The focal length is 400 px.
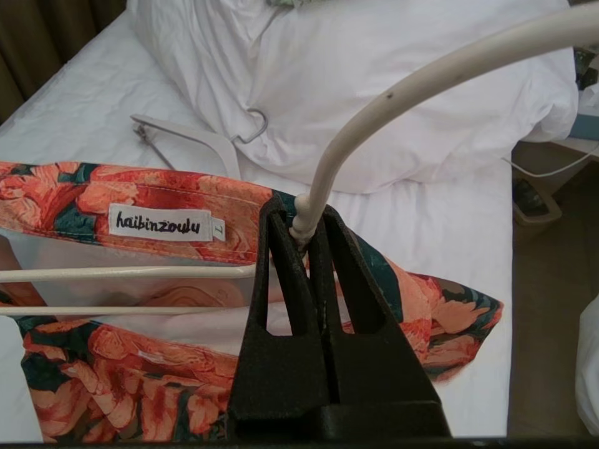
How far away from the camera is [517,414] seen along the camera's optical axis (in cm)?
122.2

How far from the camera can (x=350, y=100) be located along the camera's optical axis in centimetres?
80.6

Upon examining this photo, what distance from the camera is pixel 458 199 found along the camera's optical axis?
0.98 metres

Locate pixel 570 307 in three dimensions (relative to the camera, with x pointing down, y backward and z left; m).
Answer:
(0.299, -1.503, -0.970)

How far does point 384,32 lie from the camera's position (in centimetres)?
79.0

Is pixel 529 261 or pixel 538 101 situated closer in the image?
pixel 538 101

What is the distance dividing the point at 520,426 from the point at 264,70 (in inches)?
47.88

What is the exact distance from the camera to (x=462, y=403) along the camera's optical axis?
694mm

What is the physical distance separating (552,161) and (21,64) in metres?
1.91

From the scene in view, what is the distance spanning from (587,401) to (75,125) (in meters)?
1.36

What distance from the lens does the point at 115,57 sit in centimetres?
105.6

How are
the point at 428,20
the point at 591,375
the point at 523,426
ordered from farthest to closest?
the point at 523,426 > the point at 591,375 > the point at 428,20

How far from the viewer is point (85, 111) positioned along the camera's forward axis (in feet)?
3.09

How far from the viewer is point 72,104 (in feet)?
3.10

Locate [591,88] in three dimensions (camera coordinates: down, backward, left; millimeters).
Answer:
(-403, -1242, -860)

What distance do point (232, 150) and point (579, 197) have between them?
1427mm

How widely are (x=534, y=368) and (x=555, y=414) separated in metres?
0.14

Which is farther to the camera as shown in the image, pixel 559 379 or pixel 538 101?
pixel 559 379

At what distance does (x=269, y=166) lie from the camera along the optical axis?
0.89m

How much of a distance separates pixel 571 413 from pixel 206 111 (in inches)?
53.85

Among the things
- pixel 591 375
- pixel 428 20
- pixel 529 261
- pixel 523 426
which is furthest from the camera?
pixel 529 261

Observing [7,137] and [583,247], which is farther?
[583,247]

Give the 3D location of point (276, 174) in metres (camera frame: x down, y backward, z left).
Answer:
(-0.113, -0.921, 0.056)
